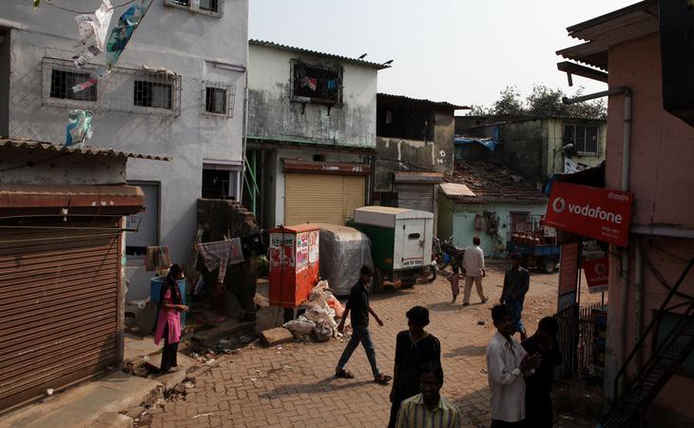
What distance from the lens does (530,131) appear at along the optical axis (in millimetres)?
25188

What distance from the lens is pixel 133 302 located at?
11398 millimetres

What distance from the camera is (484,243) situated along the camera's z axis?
22.5m

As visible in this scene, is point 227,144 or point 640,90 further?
point 227,144

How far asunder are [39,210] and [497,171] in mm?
23196

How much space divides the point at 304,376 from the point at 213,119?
790cm

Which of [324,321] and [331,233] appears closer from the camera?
[324,321]

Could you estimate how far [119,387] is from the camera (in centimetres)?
678

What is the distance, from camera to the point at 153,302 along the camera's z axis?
9.38m

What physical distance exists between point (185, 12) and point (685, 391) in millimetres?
12756

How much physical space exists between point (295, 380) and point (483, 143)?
21700 mm

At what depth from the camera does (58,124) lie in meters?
11.0

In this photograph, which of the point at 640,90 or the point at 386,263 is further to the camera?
the point at 386,263

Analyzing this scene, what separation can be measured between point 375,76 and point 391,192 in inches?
179

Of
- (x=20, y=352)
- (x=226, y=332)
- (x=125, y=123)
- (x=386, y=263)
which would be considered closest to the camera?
(x=20, y=352)

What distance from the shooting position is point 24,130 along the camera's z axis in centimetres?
1063

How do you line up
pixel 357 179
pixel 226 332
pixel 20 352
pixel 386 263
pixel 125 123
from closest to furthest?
pixel 20 352, pixel 226 332, pixel 125 123, pixel 386 263, pixel 357 179

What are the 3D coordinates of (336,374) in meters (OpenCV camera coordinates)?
(-0.17, 2.49, 7.74)

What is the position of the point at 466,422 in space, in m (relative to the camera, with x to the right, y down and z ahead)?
(1.52, 2.66, 6.36)

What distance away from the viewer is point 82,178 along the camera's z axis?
7.05m

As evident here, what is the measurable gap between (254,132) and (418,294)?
7263 mm

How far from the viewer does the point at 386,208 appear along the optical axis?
1517 centimetres

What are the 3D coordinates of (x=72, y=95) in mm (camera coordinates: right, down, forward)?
(-6151, -2654, 11172)
